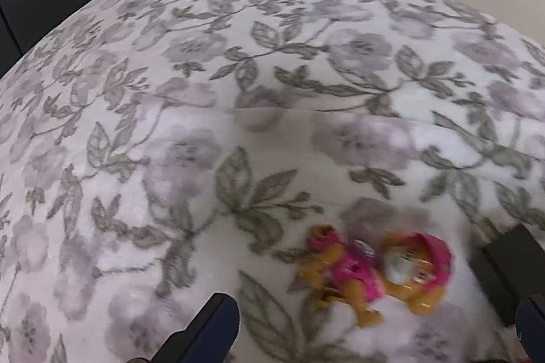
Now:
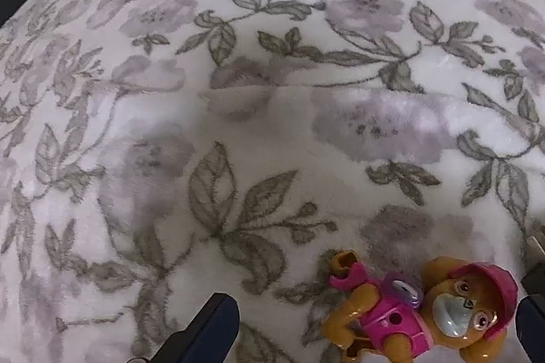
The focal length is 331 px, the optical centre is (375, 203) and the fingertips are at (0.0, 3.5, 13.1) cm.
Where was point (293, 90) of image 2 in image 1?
[298, 112]
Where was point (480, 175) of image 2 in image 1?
[439, 180]
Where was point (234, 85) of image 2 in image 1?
[254, 106]
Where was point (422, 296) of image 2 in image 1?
[376, 254]
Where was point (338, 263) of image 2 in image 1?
[319, 233]
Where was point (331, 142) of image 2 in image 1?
[323, 151]
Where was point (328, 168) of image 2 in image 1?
[320, 169]
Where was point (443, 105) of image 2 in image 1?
[412, 127]
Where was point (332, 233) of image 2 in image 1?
[319, 214]
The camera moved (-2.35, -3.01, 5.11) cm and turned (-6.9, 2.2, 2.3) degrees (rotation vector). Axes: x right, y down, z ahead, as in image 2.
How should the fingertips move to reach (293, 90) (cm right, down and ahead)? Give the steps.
In image 1: (298, 112)
Lens distortion: small
Without the rotation = (298, 112) rotated by (6.9, -2.2, -2.3) degrees = (276, 70)
Disparity in y = 70 - 90 = -20 px
Pixels from centre = 70 - 203 = -133 px
Depth = (focal length * move down - pixels from centre * move ahead) / disparity = (331 * (-3.01) - (-133) * 5.11) / (-20) = (-996.31 - (-679.63)) / (-20) = -316.68 / (-20) = 15.8 cm
Right of the camera: about -4.2 cm
Down from the camera: about -5.8 cm
Offset = (right, down, depth) - fingertips = (-4.2, -5.8, 15.8) - (0.0, 3.5, 13.1) = (-4.2, -9.3, 2.7) cm
Would the fingertips close on that exact spot? no
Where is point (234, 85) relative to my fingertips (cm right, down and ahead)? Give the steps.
In image 1: (254, 106)
Lens distortion: too large to triangulate
Estimated depth: about 17.5 cm
Right of the camera: about -8.4 cm
Down from the camera: about -7.0 cm
Offset = (right, down, depth) - fingertips = (-8.4, -7.0, 17.5) - (0.0, 3.5, 13.1) = (-8.4, -10.5, 4.4) cm
Would the fingertips close on that exact spot? no
